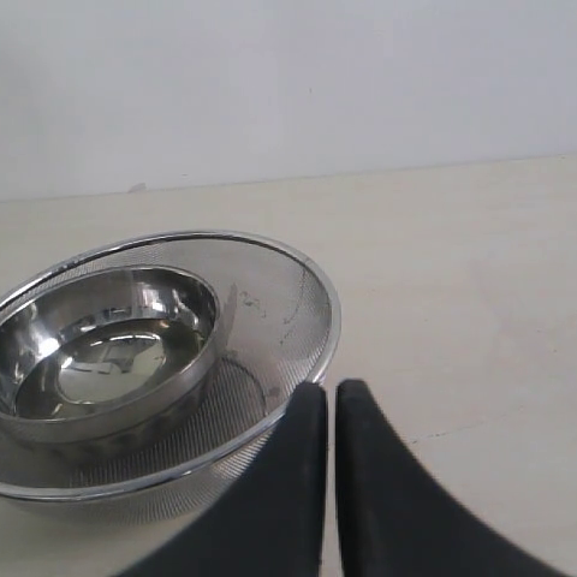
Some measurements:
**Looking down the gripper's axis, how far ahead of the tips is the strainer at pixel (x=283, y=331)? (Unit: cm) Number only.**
26.2

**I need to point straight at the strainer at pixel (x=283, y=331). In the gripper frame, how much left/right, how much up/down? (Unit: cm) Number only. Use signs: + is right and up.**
(-3.1, -11.3)

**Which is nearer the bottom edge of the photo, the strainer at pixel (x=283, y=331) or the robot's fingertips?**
the robot's fingertips

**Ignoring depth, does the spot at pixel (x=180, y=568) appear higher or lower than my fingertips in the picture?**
lower

